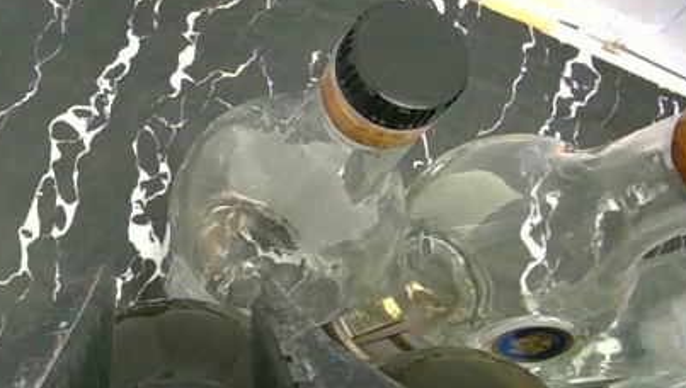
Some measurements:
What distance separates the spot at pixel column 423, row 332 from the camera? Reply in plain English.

Approximately 29 cm.

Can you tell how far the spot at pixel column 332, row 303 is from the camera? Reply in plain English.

Depth: 25 cm.

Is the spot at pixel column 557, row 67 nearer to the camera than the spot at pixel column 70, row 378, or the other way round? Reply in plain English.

Closer: the spot at pixel column 70, row 378

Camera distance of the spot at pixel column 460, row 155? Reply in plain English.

Depth: 29 cm.

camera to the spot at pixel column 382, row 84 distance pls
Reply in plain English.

It's roughly 16 cm from the lens.

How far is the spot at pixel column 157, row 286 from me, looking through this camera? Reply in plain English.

I'd estimate 38 cm.

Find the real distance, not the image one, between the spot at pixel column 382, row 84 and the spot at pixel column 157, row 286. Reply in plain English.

Estimated: 26 cm.

